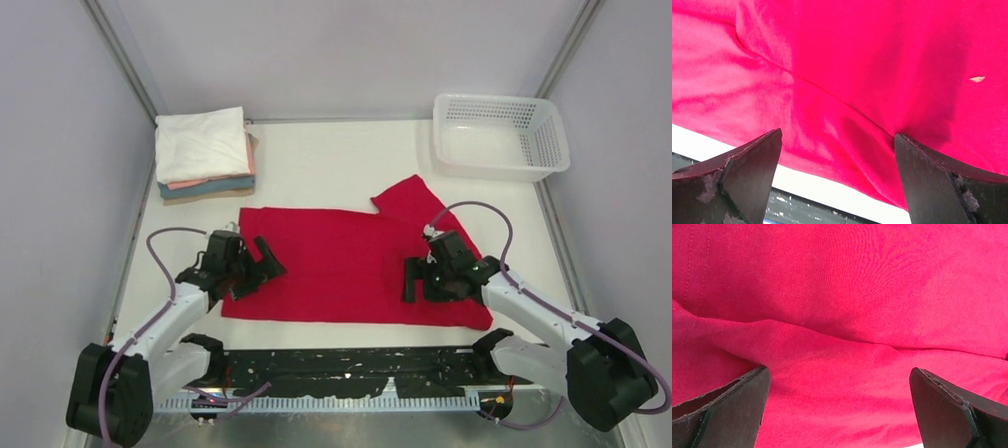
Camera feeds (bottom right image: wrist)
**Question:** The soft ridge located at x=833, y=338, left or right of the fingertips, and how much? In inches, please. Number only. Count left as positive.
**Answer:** 0.2

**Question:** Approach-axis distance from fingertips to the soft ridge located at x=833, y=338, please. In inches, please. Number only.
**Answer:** 1.1

